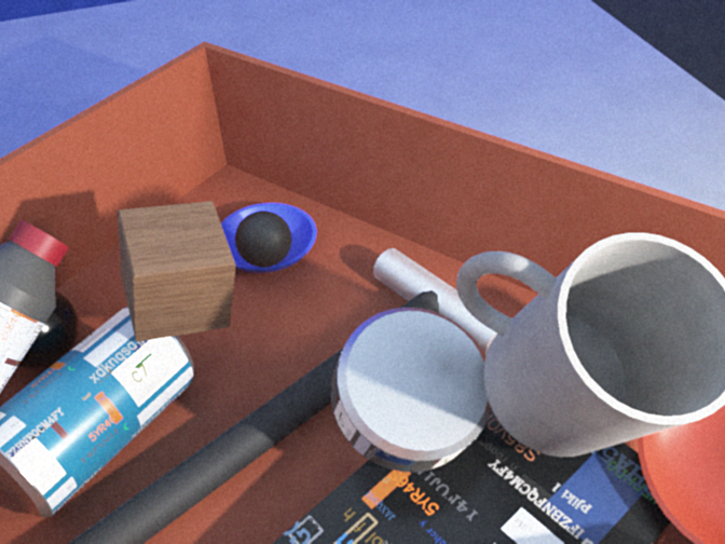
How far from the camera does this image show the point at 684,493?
14.83 inches

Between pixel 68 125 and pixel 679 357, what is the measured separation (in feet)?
1.401

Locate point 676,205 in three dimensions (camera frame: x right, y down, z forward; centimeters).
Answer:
(18.9, -4.0, 44.9)

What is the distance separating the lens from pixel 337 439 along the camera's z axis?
1.548 feet

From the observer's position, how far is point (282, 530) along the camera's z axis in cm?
42.8

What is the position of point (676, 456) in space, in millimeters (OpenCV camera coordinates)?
(163, 96, 389)

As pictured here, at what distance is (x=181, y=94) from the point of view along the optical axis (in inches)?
24.16

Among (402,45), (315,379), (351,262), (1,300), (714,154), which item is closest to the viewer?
(1,300)

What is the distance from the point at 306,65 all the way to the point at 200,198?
255mm

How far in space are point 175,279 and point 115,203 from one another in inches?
8.20

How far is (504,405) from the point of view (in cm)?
37.6

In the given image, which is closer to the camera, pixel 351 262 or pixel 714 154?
pixel 351 262

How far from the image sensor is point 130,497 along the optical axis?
1.466 feet

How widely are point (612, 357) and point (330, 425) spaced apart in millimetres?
180

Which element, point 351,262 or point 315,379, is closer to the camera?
point 315,379

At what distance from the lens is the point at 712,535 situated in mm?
357

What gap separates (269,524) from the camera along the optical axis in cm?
43.2
